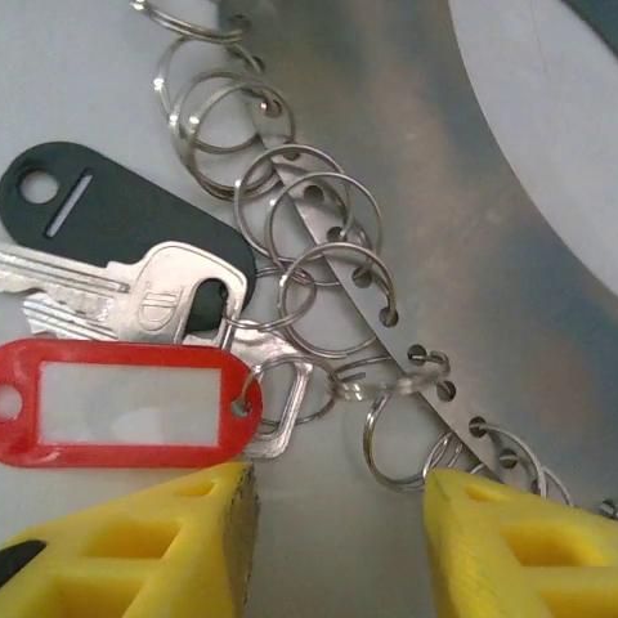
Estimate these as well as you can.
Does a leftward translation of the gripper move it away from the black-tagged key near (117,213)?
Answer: no
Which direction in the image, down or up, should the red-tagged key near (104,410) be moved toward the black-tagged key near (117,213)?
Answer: up
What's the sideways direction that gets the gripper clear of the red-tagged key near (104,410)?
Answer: right
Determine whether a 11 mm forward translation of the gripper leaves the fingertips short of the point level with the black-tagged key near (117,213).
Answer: yes
